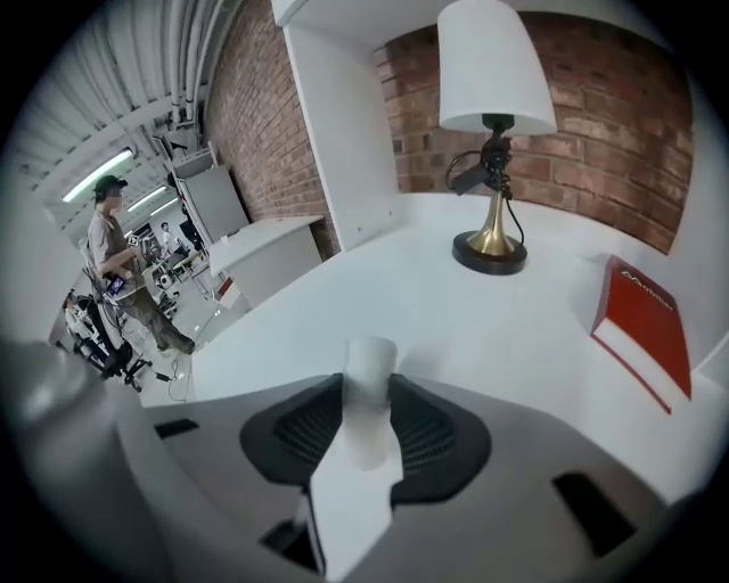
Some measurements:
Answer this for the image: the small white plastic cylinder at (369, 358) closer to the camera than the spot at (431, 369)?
yep

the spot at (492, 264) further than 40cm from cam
nope

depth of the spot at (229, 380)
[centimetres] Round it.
Depth: 17cm.

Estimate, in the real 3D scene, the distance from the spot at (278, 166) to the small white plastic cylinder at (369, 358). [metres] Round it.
It's about 1.23m.

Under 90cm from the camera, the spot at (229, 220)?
nope

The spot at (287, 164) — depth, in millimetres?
784mm or so.

